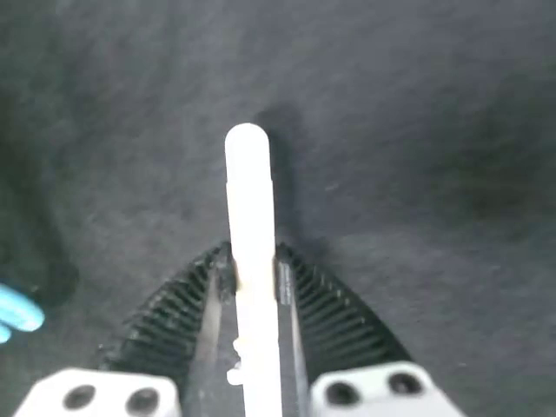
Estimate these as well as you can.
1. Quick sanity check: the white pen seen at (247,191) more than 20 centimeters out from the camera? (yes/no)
No
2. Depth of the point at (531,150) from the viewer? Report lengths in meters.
Approx. 0.107 meters
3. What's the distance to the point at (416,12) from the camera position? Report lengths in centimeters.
Approx. 9.1 centimeters
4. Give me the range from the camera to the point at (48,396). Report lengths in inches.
Approx. 2.8 inches
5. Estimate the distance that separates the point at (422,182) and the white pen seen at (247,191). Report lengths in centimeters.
Approx. 5.1 centimeters
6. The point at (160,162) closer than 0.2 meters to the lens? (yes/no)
Yes
